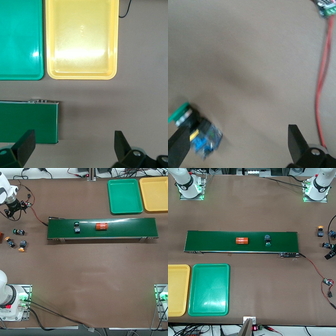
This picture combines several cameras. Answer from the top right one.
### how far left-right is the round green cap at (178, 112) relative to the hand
left by 8.9 cm

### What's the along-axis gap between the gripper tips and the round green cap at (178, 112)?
about 6.8 cm

